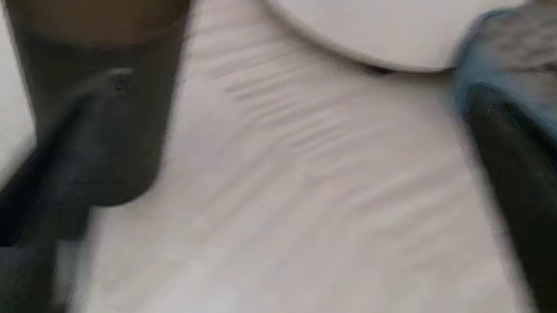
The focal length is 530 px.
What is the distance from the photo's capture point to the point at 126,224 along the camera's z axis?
267 mm

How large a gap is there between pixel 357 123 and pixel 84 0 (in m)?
0.190

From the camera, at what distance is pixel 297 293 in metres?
0.263

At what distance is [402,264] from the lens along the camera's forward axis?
0.941 feet

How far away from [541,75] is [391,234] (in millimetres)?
158

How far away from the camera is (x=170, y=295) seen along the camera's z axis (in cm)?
24.8

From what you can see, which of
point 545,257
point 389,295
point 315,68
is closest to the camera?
point 545,257

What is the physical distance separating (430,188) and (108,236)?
18.9 centimetres

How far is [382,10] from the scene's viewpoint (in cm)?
35.4

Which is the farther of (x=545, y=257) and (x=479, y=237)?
(x=479, y=237)

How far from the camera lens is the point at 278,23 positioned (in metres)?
0.414

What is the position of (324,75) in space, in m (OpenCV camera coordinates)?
(0.032, -0.059, 0.381)

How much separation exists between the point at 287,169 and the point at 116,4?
0.134m

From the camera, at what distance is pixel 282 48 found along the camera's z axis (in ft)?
1.292

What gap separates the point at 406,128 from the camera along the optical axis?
1.185 ft

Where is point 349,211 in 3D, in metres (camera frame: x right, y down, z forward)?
(0.039, 0.030, 0.303)

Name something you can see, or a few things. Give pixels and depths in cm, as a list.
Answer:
- cup (95,56): 19.7 cm

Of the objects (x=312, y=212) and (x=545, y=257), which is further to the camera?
(x=312, y=212)
